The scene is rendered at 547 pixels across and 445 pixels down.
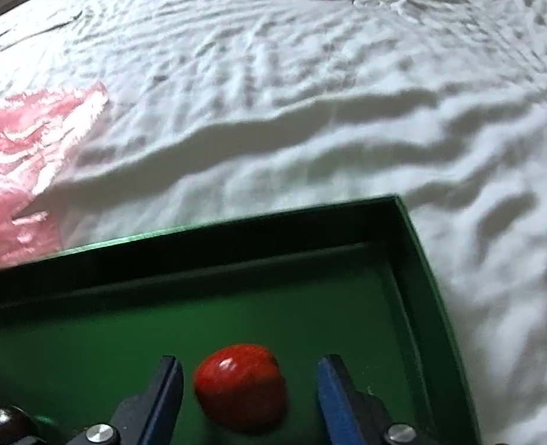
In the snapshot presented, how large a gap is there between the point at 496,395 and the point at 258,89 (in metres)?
0.247

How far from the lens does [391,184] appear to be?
194 mm

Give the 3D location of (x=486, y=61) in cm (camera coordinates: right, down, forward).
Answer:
(20.0, -15.7, 27.3)

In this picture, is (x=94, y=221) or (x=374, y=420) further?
(x=94, y=221)

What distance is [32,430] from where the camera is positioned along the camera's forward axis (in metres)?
0.117

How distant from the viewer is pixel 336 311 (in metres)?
0.156

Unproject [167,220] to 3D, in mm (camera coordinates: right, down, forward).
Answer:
(-57, -2, 191)

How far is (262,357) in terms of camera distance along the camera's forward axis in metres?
0.120

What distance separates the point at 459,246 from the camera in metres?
0.167

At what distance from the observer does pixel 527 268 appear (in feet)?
0.496

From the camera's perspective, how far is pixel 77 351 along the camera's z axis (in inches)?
5.94

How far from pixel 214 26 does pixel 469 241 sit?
337 millimetres

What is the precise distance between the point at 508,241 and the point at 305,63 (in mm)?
205

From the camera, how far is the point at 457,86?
9.30 inches

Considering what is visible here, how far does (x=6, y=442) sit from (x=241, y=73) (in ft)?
0.968

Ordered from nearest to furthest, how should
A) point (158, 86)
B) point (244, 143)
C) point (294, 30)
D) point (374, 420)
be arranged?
point (374, 420)
point (244, 143)
point (158, 86)
point (294, 30)

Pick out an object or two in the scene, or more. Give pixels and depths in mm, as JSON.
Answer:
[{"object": "red fruit", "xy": [240, 388], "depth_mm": 111}, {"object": "green tray", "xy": [431, 288], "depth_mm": 128}, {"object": "dark fruit", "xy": [8, 420], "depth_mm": 111}]

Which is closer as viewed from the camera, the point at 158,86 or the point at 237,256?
the point at 237,256
